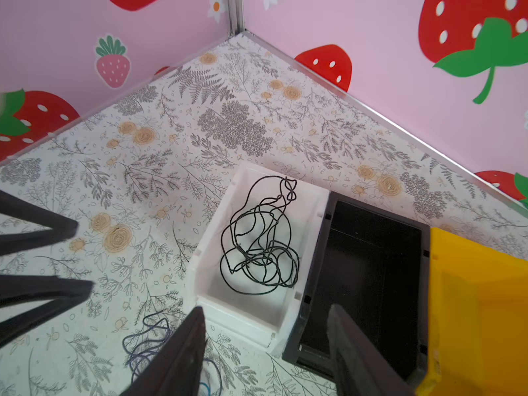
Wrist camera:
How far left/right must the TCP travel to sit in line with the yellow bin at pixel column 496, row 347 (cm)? Something like 26.4 centimetres to the right.
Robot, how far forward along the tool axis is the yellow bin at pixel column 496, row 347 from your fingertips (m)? Approximately 0.087 metres.
